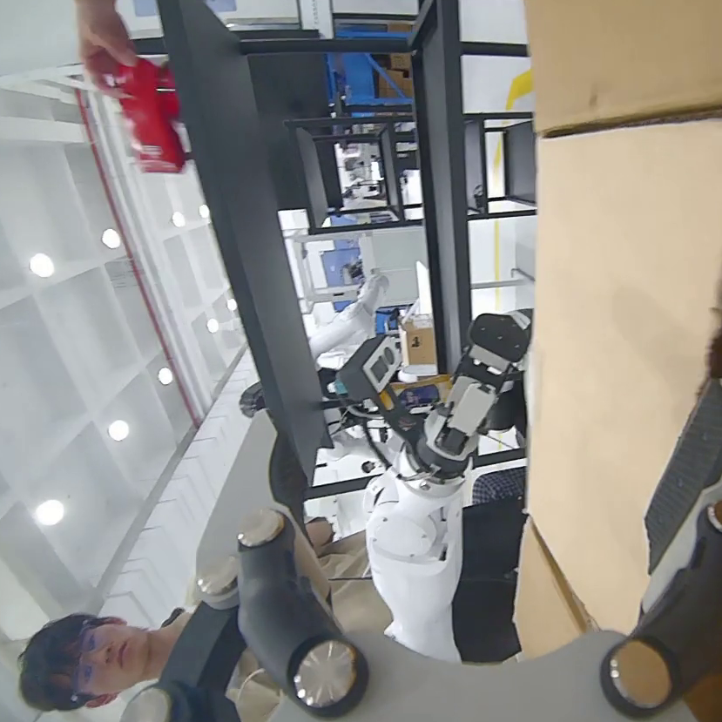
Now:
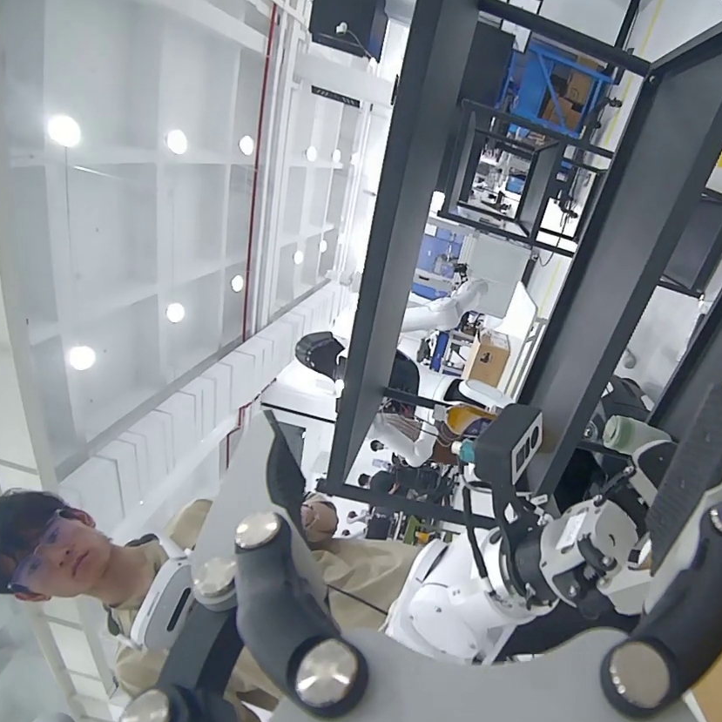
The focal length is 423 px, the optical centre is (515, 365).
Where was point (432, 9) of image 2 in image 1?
[187, 80]
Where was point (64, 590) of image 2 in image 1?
[122, 682]
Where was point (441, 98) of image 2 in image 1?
[239, 146]
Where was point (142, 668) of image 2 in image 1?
hidden
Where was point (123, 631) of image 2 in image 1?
hidden
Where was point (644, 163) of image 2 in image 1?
[434, 129]
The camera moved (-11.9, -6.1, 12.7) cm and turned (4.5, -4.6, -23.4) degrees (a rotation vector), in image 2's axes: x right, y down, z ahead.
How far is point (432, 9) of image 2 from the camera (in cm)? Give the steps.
In image 1: (187, 80)
Lens distortion: too large to triangulate
Depth by eye ≈ 42.2 cm
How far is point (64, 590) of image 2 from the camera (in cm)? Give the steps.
In image 1: (122, 682)
Lens distortion: too large to triangulate
Depth by eye ≈ 72.0 cm
